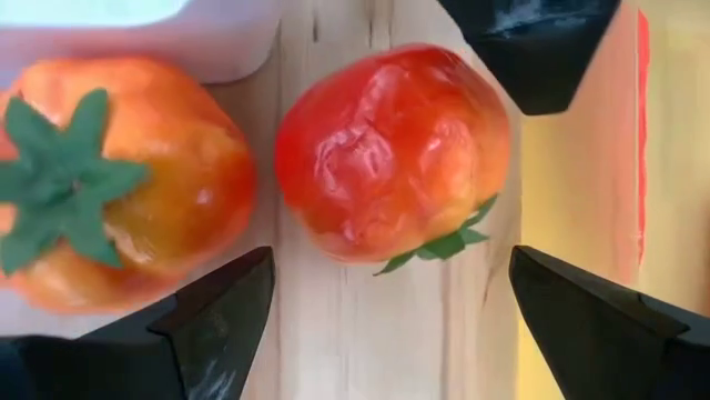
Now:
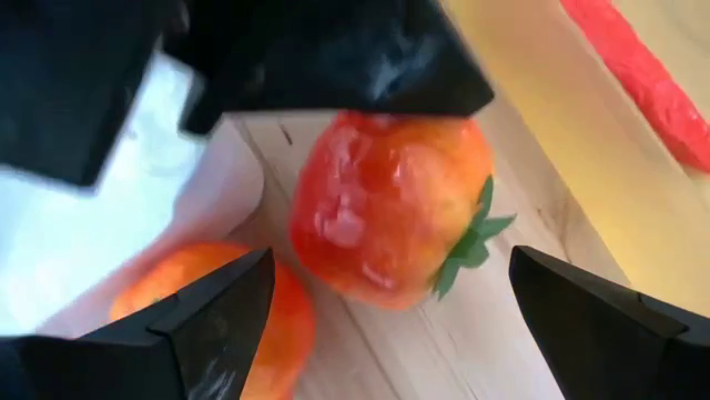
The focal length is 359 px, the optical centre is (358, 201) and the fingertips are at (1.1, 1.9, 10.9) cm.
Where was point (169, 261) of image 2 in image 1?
[132, 60]
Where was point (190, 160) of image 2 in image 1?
out of view
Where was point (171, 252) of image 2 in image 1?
[138, 53]
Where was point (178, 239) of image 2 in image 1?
[154, 44]
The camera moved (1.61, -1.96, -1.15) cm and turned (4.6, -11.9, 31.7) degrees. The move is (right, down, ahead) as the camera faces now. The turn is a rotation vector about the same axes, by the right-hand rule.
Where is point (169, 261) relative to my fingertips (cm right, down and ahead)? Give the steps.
Same point in image 1: (132, 60)
Lens distortion: small
Corrected for the turn = (132, 60) rotated by (-4.6, 11.9, -31.7) degrees = (198, 207)
Disparity in y = 207 - 261 = -54 px
Pixels from centre = 207 - 201 = 6 px
Depth = (focal length * move down - pixels from centre * move ahead) / disparity = (359 * (-1.96) - 6 * (-1.15)) / (-54) = (-703.64 - (-6.9)) / (-54) = -696.74 / (-54) = 12.9 cm
Right of the camera = (x - centre x) * depth / focal length = (169 - 358) * 12.9 / 359 = -6.8 cm
Down from the camera = (y - centre y) * depth / focal length = (261 - 201) * 12.9 / 359 = 2.2 cm
From the fingertips = (right, down, depth) - fingertips = (-6.8, 2.2, 12.9) - (1.1, 1.9, 10.9) = (-7.9, 0.3, 2.0) cm
If I closed now, would that point be between the fingertips? no
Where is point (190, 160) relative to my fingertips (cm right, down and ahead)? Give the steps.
Same point in image 1: out of view, so can't triangulate
Depth: about 17.1 cm
Right of the camera = (x - centre x) * depth / focal length = (190 - 358) * 17.1 / 359 = -8.0 cm
Down from the camera = (y - centre y) * depth / focal length = (160 - 201) * 17.1 / 359 = -2.0 cm
From the fingertips = (right, down, depth) - fingertips = (-8.0, -2.0, 17.1) - (1.1, 1.9, 10.9) = (-9.1, -3.9, 6.2) cm
If I closed now, would that point be between the fingertips? no
